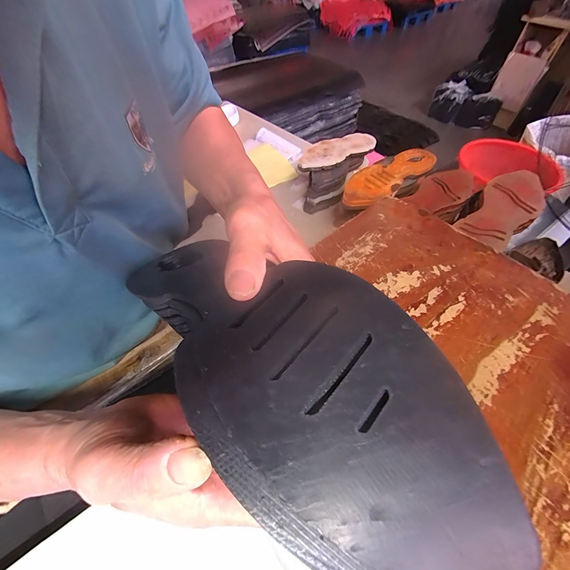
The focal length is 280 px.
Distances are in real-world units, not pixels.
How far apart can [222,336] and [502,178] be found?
719 millimetres

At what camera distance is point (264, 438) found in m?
0.107

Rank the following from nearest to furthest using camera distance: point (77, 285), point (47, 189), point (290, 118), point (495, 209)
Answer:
point (47, 189), point (77, 285), point (495, 209), point (290, 118)

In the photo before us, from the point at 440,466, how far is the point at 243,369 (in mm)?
86

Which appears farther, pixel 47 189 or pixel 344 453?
pixel 47 189

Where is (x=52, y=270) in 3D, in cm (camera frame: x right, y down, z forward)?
(-15.9, -1.0, 19.1)

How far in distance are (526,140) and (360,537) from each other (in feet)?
5.987

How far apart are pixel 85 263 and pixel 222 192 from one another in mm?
132

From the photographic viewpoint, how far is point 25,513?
9.53 inches

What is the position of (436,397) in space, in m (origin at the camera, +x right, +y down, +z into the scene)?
(0.064, 0.048, 0.118)

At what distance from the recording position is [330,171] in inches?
28.83

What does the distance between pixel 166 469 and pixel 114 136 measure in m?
0.220

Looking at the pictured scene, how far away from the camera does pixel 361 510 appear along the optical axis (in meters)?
0.099

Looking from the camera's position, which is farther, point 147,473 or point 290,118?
point 290,118

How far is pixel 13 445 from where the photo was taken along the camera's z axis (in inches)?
7.00

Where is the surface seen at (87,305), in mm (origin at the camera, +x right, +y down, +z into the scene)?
(-173, 18, 243)

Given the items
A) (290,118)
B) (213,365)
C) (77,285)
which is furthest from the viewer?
(290,118)

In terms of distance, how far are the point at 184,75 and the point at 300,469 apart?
343mm

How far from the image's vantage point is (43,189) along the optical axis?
165mm

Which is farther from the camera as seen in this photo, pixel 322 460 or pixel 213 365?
pixel 213 365

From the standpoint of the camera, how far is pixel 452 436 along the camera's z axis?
0.111m

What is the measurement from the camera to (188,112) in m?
0.303

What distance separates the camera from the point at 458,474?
0.106 m
